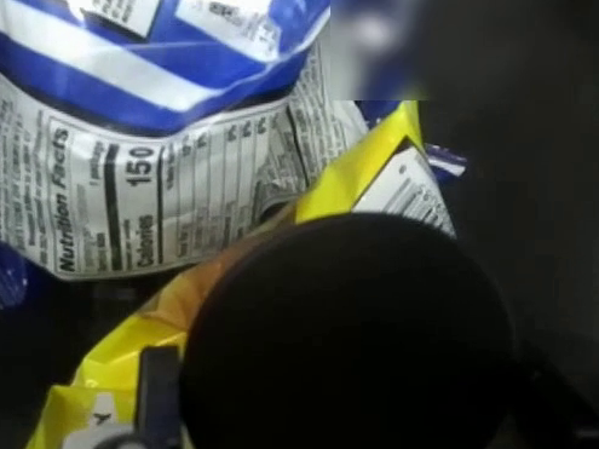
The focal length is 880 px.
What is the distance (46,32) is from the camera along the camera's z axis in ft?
0.639

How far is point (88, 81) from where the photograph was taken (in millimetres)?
198

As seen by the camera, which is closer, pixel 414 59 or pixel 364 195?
pixel 364 195

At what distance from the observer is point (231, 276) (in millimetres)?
147

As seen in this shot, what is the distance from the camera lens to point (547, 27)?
274mm

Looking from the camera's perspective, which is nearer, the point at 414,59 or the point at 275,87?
the point at 275,87

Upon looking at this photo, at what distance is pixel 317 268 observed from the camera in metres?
0.148

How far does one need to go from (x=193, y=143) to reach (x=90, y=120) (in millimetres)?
24

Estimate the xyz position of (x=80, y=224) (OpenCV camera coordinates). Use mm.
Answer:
(-53, 0, 210)

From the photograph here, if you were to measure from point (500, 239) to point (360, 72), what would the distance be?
0.076m

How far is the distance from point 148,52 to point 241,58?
0.070ft

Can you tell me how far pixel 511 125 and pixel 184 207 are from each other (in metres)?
0.117

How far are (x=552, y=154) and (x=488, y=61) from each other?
0.035 meters

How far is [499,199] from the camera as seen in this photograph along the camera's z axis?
28.8 centimetres

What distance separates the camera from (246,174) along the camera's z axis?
216 millimetres

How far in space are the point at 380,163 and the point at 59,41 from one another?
0.251 feet

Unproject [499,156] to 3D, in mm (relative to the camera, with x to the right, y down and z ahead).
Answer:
(60, -20, 285)

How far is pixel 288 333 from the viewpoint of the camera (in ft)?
0.491

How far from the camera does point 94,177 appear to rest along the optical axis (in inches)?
7.97

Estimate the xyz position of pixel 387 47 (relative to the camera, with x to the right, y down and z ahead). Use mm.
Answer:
(24, -50, 264)
